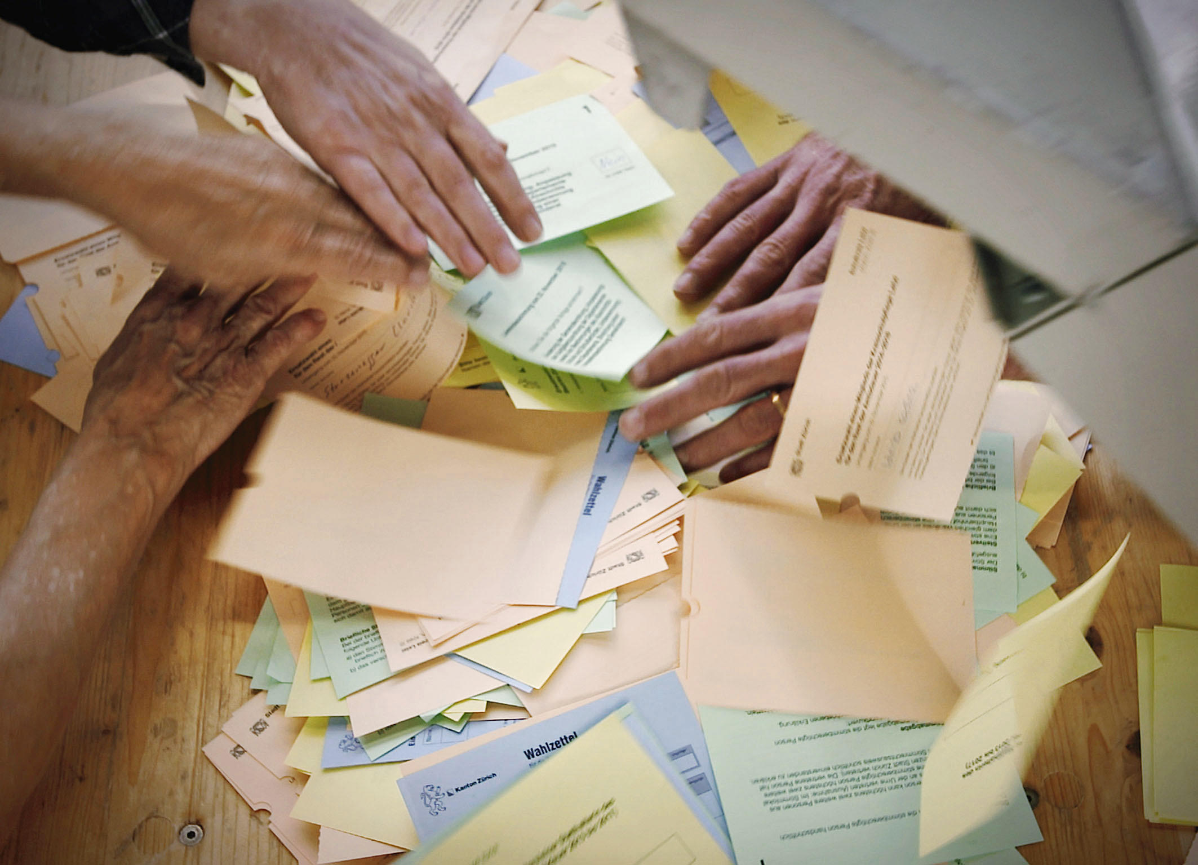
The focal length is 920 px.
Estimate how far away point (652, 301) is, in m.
0.68
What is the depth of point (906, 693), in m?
0.56
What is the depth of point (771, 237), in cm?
67.8
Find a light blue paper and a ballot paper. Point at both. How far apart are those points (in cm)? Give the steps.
Light blue paper: at (546, 739), depth ≈ 55.5 cm
Ballot paper: at (382, 511), depth ≈ 60.6 cm
Difference across the image ≈ 17.3 cm
Depth difference = 60.6 - 55.5 = 5.1 cm
Distance = √(difference across the image² + depth difference²) = √(17.3² + 5.1²) = 18.0 cm
